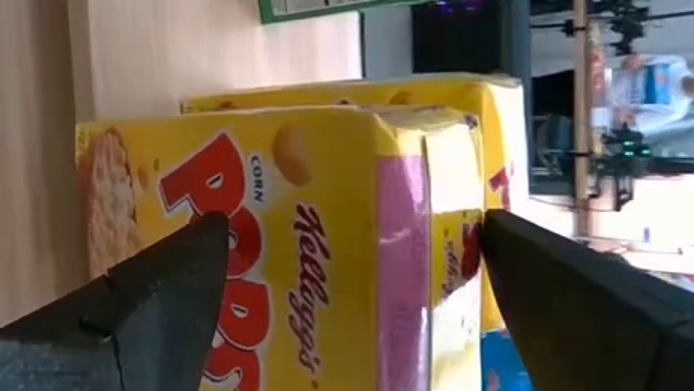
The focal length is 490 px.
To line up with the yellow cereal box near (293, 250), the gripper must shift left.
